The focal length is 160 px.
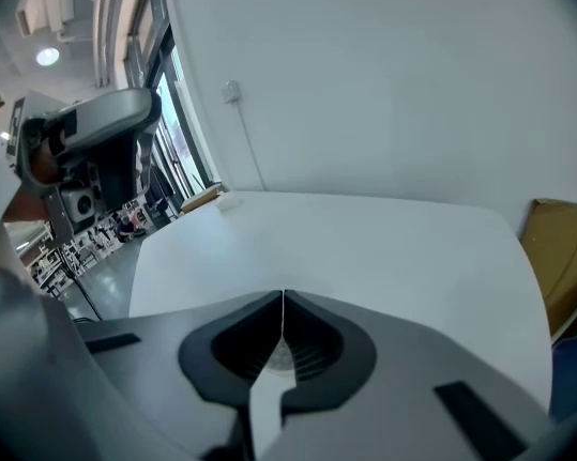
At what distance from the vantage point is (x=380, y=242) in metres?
0.266

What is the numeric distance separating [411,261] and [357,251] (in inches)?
3.50

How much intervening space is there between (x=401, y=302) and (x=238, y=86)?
0.870m

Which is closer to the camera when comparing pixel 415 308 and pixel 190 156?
pixel 415 308

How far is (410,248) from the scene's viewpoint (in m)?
0.230

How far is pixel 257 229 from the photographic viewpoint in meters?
0.435

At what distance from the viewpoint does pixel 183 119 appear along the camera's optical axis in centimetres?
139.1

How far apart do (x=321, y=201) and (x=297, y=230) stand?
14.6 centimetres

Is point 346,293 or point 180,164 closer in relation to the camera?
point 346,293

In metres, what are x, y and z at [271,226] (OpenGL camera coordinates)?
(-0.046, 0.011, -0.428)

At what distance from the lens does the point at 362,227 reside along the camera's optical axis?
31.6 centimetres

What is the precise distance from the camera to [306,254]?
30.0 centimetres

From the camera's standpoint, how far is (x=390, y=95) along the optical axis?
0.954ft

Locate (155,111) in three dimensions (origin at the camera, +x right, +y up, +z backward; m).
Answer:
(-0.098, 0.084, -0.078)

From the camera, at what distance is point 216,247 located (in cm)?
41.0

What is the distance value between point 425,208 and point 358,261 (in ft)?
0.714

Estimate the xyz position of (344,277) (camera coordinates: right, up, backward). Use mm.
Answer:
(83, -71, -233)

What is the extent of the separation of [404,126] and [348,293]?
43.4 cm

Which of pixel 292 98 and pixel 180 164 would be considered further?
pixel 180 164

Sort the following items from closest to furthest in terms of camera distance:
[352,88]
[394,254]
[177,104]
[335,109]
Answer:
[394,254]
[352,88]
[335,109]
[177,104]

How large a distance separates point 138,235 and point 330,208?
422.7cm

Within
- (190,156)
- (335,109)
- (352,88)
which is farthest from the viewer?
(190,156)

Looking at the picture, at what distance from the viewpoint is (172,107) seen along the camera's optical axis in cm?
132.2
